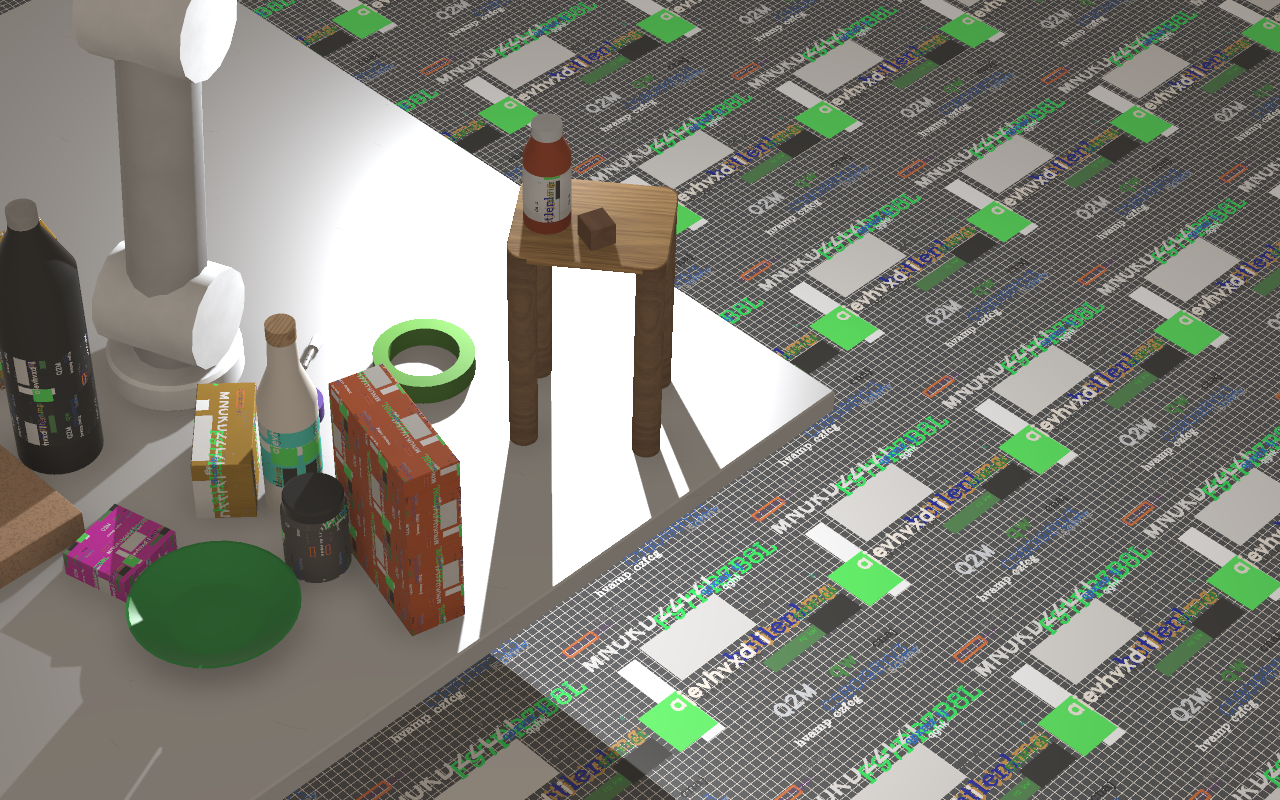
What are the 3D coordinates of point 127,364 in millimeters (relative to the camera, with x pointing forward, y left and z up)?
(2884, 535, 37)

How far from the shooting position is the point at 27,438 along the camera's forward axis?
109.61 inches

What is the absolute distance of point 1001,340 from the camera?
157.90 inches

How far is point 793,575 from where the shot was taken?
3.656 m

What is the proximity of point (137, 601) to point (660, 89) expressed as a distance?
1.985m

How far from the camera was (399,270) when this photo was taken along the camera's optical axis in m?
3.058

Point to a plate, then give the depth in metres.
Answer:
[213,604], 2.678 metres

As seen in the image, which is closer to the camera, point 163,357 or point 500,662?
point 163,357

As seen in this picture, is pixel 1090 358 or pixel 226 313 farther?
pixel 1090 358

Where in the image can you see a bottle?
[286,412]

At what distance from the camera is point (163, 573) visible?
268.8cm

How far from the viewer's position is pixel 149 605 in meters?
2.663

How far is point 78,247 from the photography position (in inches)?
121.12

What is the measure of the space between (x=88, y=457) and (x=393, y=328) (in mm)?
354

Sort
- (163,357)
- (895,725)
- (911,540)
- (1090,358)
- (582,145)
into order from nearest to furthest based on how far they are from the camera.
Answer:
(163,357) → (895,725) → (911,540) → (1090,358) → (582,145)

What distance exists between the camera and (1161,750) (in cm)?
344.7

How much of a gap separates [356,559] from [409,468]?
0.233 meters

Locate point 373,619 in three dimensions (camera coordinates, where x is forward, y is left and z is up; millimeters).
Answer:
(2673, 258, -212)

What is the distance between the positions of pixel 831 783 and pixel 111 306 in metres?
1.115
